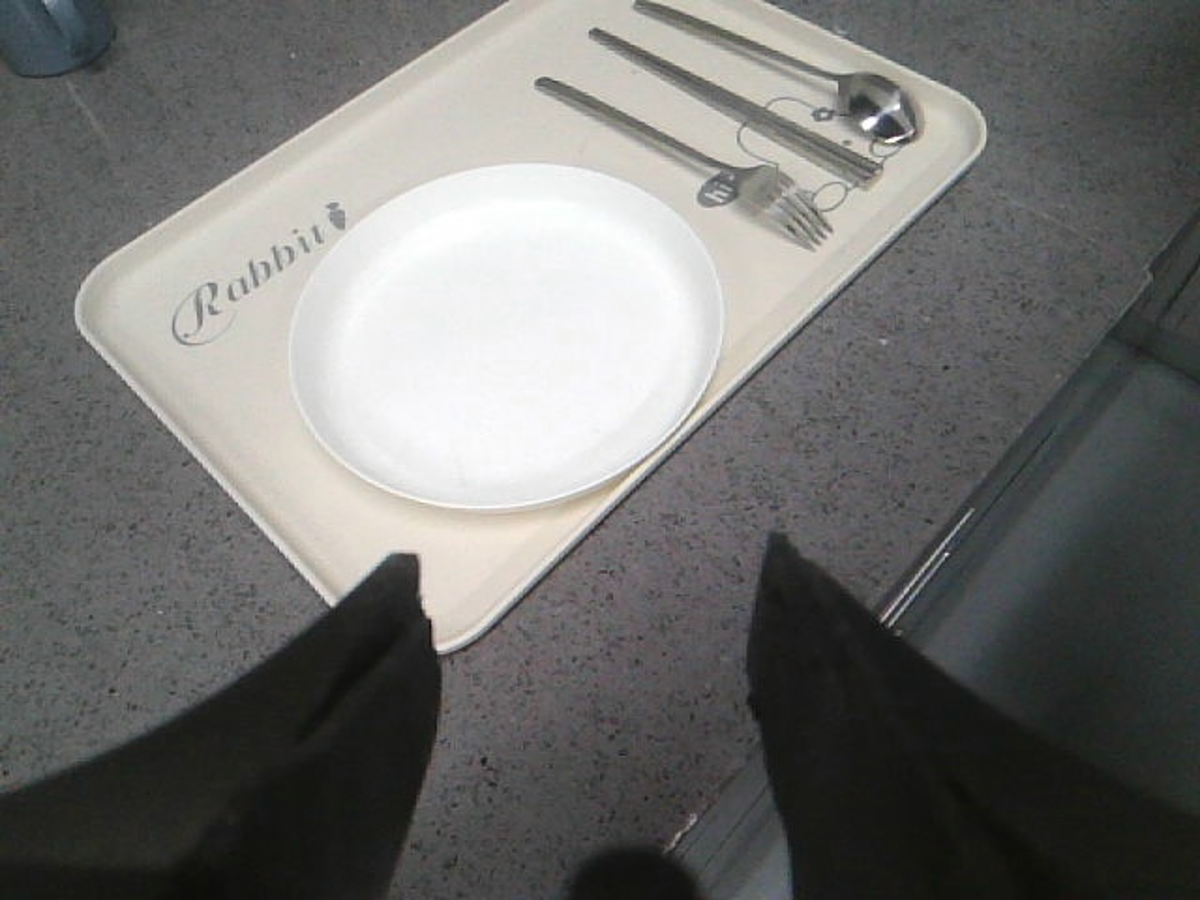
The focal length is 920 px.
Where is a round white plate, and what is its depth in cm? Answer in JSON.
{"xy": [507, 336], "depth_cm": 40.3}
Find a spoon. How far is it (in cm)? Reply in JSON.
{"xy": [872, 98], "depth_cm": 46.3}
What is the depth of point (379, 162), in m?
0.476
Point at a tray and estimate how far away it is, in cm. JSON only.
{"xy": [184, 310], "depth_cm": 42.8}
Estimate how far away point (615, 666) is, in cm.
32.4
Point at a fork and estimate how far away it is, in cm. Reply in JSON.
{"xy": [760, 192], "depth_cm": 44.3}
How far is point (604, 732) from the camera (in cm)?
31.2
